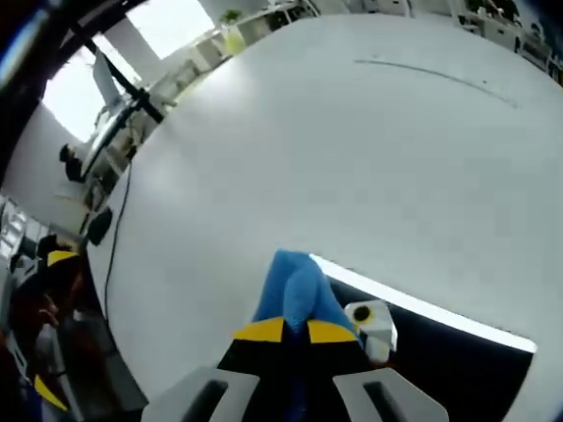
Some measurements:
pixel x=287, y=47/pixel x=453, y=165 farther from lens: pixel x=287, y=47
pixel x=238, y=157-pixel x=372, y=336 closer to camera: pixel x=372, y=336
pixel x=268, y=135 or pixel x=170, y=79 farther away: pixel x=170, y=79
